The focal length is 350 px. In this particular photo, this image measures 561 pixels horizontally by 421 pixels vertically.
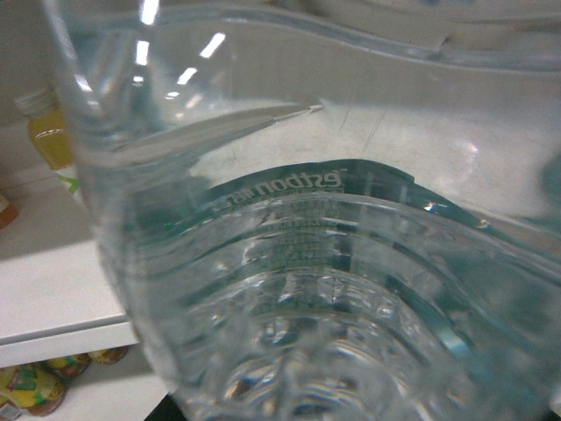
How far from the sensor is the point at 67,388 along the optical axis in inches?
26.00

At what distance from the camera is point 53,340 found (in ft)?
1.190

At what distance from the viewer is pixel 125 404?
60.7cm

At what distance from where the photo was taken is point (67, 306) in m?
0.385

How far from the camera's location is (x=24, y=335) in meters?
0.370

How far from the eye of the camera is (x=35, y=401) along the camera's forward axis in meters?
0.598

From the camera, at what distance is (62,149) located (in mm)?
410

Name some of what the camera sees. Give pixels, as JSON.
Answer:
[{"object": "water bottle", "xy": [299, 263]}]

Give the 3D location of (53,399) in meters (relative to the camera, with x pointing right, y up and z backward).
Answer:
(-0.412, -0.320, -0.621)

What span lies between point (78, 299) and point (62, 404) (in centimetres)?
39.2

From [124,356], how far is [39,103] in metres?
0.497

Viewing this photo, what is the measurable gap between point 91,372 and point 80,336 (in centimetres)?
39.8

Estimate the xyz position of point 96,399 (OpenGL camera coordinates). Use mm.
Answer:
(-340, -324, -628)

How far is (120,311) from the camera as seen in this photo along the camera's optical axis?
0.359m
